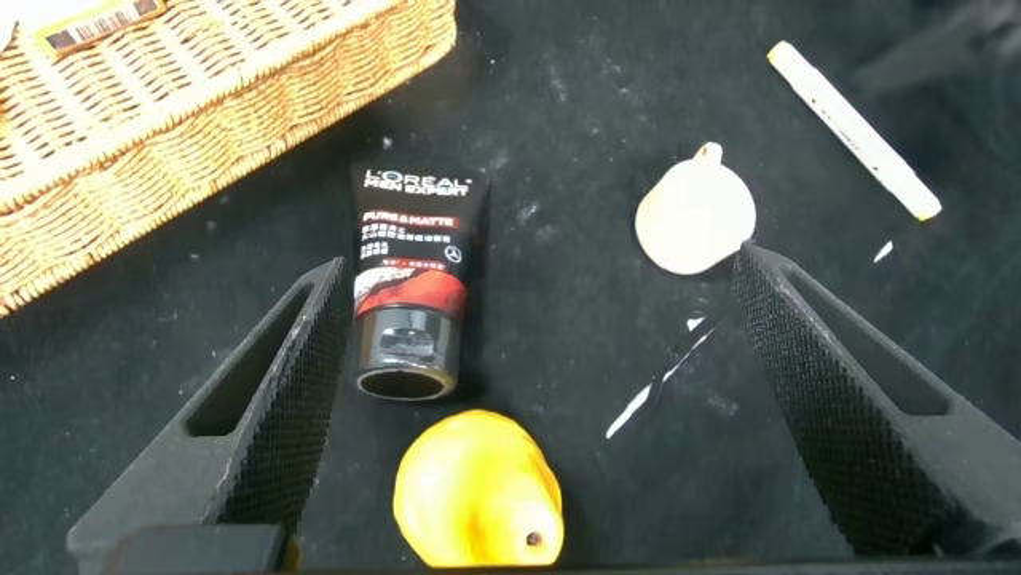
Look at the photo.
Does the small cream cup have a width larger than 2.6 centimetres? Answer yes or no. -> yes
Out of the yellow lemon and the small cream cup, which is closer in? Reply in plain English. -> I'd say the yellow lemon.
